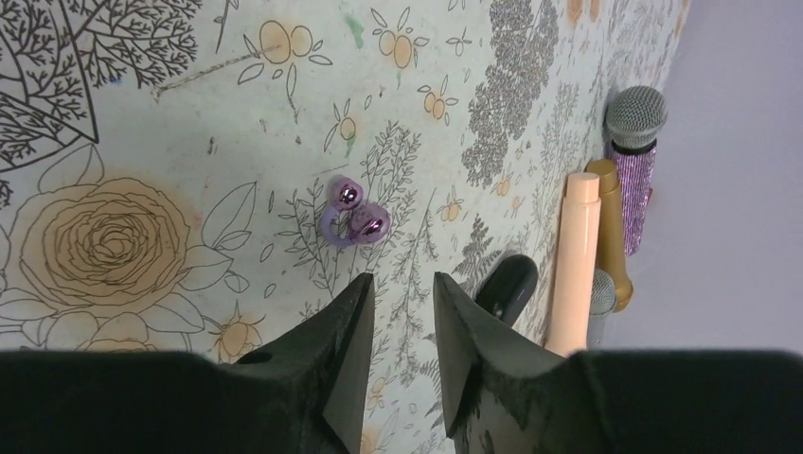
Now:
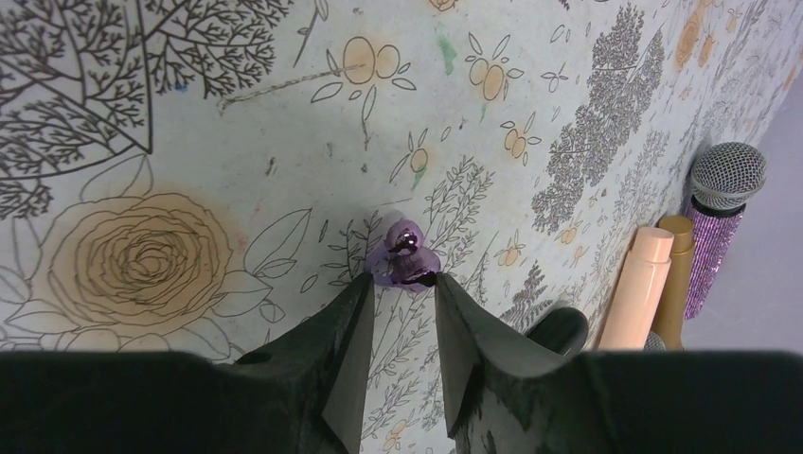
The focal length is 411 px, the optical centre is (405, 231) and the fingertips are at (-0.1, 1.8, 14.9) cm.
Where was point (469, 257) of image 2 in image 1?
[412, 215]
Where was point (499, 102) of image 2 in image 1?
[412, 69]
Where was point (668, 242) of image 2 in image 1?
[594, 182]
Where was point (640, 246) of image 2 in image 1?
[572, 191]
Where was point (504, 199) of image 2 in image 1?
[434, 158]
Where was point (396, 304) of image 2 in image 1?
[352, 265]
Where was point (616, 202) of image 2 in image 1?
[542, 153]
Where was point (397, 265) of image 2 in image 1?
[346, 227]
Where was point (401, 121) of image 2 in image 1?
[324, 94]
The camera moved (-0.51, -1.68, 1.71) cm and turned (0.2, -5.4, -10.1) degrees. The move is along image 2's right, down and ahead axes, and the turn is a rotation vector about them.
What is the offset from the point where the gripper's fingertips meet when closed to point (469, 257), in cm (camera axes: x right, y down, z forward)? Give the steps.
Same point in image 1: (412, 215)
Lens distortion: small
Corrected for the turn = (412, 215) rotated by (-0.2, 5.4, 10.1) degrees = (453, 221)
Parallax in y = 221 - 257 = -36 px
Pixels from centre = 221 - 231 = -10 px
Depth = (focal length * move down - pixels from centre * move ahead) / parallax = (411 * (-1.68) - (-10) * 1.71) / (-36) = (-690.48 - (-17.1)) / (-36) = -673.38 / (-36) = 18.7 cm
Right of the camera = (x - centre x) * depth / focal length = (469 - 405) * 18.7 / 411 = 2.9 cm
Down from the camera = (y - centre y) * depth / focal length = (257 - 231) * 18.7 / 411 = 1.2 cm
From the fingertips = (right, down, depth) - fingertips = (2.9, 1.2, 18.7) - (-0.1, 1.8, 14.9) = (3.0, -0.6, 3.8) cm
Between the fingers? no
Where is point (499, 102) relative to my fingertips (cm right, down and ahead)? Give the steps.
Same point in image 1: (412, 69)
Lens distortion: small
Corrected for the turn = (412, 69) rotated by (-0.2, 5.4, 10.1) degrees = (479, 76)
Parallax in y = 76 - 102 = -26 px
Pixels from centre = 76 - 231 = -155 px
Depth = (focal length * move down - pixels from centre * move ahead) / parallax = (411 * (-1.68) - (-155) * 1.71) / (-26) = (-690.48 - (-265.05)) / (-26) = -425.43 / (-26) = 16.4 cm
Right of the camera = (x - centre x) * depth / focal length = (499 - 405) * 16.4 / 411 = 3.8 cm
Down from the camera = (y - centre y) * depth / focal length = (102 - 231) * 16.4 / 411 = -5.1 cm
From the fingertips = (right, down, depth) - fingertips = (3.8, -5.1, 16.4) - (-0.1, 1.8, 14.9) = (3.9, -6.9, 1.5) cm
Between the fingers? no
